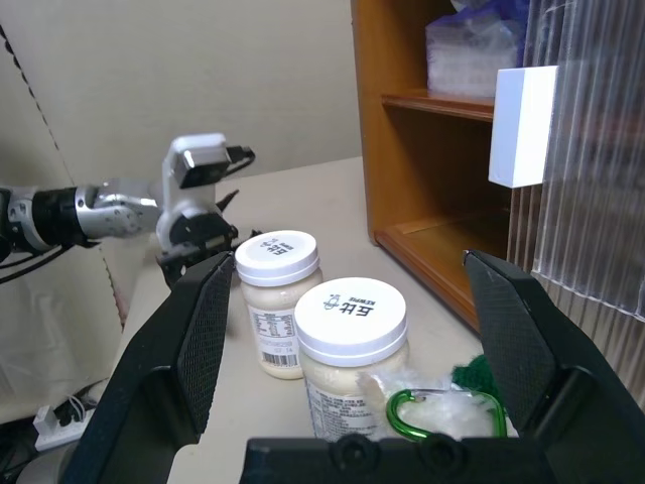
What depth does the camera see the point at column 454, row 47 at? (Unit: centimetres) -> It's 29 cm away.
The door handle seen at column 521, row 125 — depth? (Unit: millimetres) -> It's about 182 mm away.
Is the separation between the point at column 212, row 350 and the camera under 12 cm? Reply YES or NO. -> YES
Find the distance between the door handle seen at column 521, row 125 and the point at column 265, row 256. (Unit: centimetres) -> About 16 cm, straight-line.
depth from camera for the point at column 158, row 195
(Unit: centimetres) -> Its depth is about 40 cm.
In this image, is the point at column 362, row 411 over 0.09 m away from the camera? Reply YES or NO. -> YES
